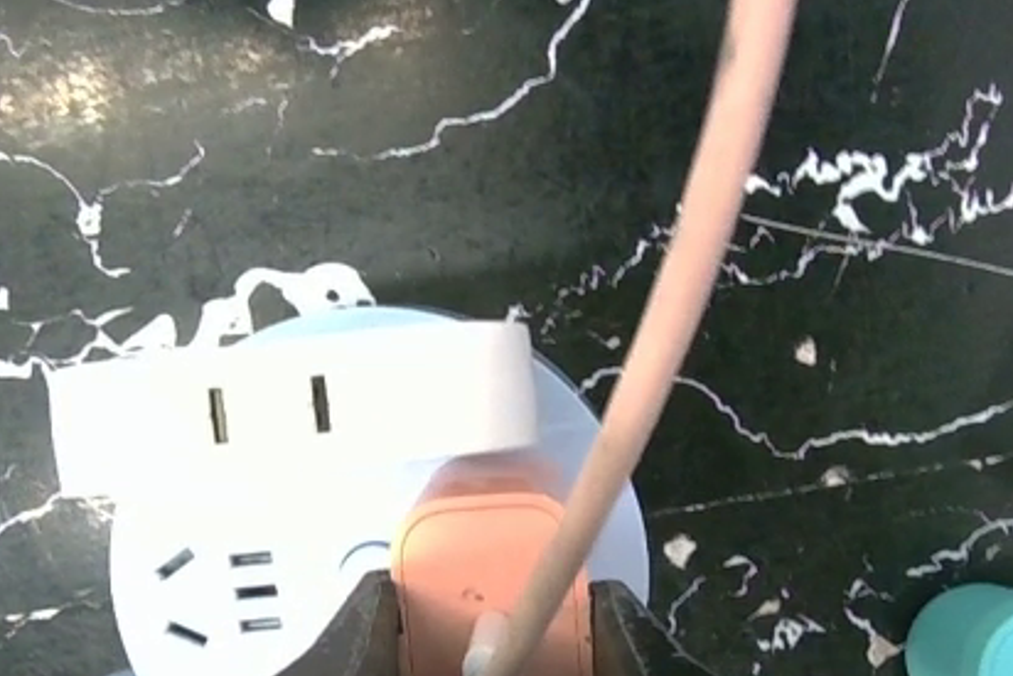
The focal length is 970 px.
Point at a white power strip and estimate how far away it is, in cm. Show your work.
Position in the image: (283, 406)
Opposite edges: (52, 434), (531, 380)
Apparent size = √((531 - 52)² + (434 - 380)²) = 482 px
Physical size ≈ 5.9 cm
Depth = focal length × physical size / apparent size = 970 × 5.9 / 482 = 11.9 cm
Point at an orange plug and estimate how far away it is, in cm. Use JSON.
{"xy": [468, 546], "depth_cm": 13.2}
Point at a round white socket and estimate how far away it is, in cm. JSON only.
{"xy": [227, 573], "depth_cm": 17.6}
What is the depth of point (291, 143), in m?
0.19
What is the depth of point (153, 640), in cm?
17.8
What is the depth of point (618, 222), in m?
0.19
